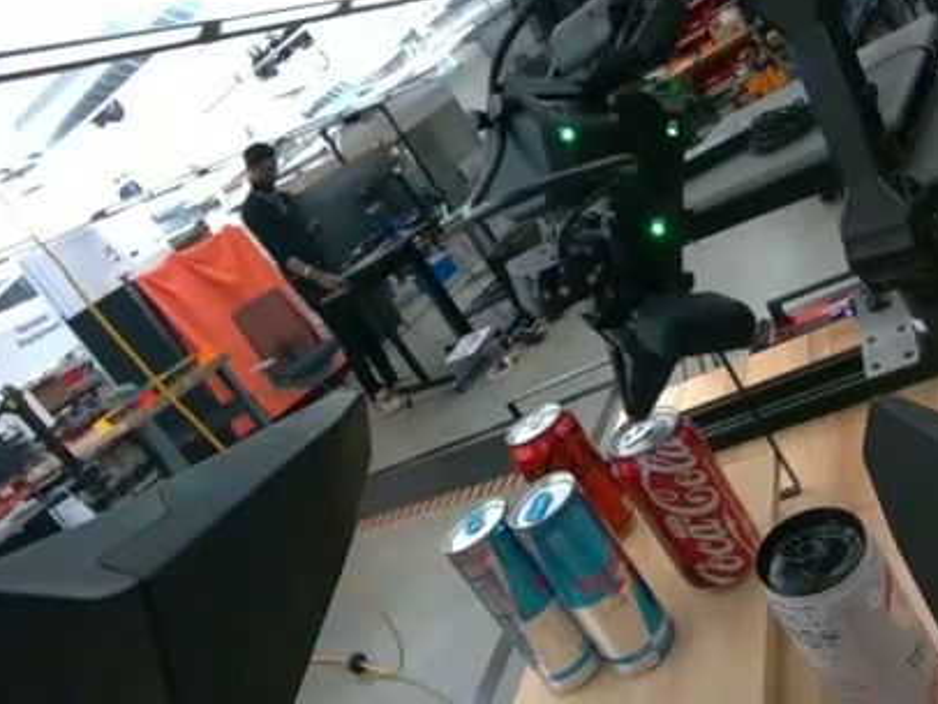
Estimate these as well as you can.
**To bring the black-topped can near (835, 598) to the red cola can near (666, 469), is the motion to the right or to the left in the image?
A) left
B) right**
A

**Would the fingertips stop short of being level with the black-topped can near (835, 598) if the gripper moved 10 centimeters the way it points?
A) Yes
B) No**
A

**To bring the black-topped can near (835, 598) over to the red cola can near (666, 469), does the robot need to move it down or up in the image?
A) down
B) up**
B

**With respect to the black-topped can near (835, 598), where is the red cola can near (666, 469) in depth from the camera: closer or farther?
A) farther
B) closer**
A

